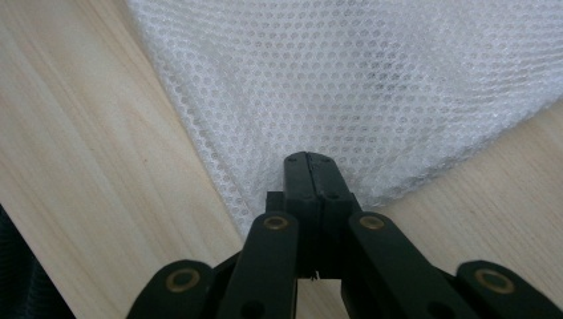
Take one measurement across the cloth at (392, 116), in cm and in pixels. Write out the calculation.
True span ≈ 13.0 cm
Edge pixels: (181, 116), (527, 116)
Span in the image = 527 - 181 = 346 px
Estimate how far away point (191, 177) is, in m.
0.114
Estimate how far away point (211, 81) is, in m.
0.099
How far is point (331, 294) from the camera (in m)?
0.105
